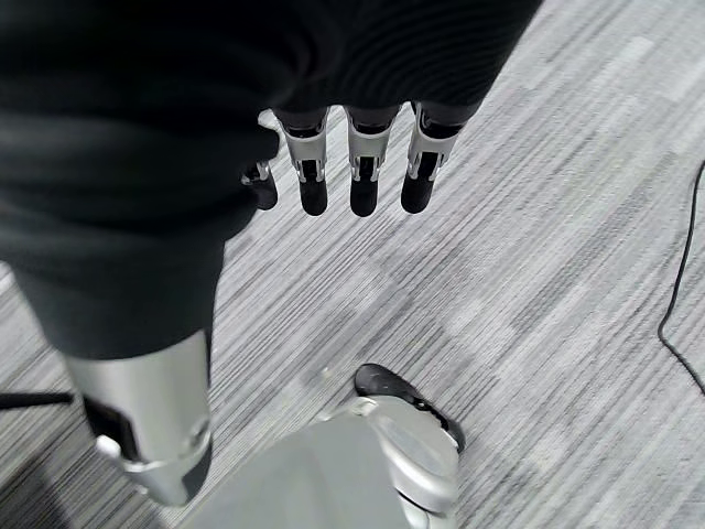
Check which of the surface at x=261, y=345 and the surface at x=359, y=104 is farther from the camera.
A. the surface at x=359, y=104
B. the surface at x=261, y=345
B. the surface at x=261, y=345
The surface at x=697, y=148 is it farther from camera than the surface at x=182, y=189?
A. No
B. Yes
B. Yes
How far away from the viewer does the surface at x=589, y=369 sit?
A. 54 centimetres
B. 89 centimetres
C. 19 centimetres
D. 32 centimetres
A. 54 centimetres
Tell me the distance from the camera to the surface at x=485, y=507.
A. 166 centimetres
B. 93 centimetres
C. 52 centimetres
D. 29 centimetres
C. 52 centimetres
